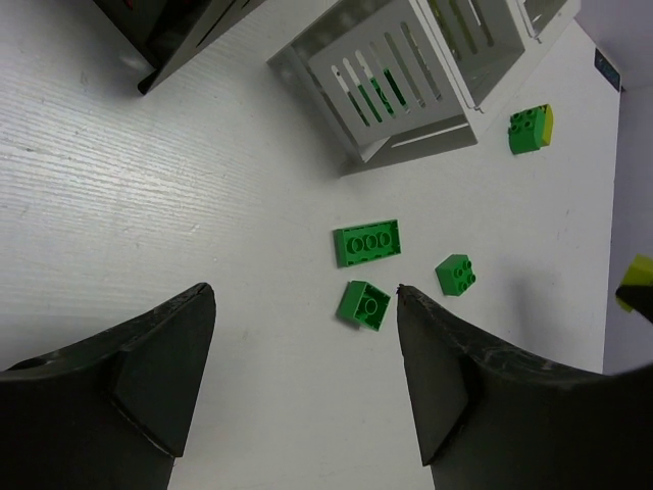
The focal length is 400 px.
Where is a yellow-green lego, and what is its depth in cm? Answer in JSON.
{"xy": [640, 271], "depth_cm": 37.3}
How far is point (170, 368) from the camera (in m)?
0.107
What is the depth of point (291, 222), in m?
0.311
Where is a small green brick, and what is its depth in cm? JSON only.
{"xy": [363, 305], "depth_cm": 32.9}
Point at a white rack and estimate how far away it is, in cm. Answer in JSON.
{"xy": [409, 79], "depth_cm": 24.6}
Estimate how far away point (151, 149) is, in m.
0.252
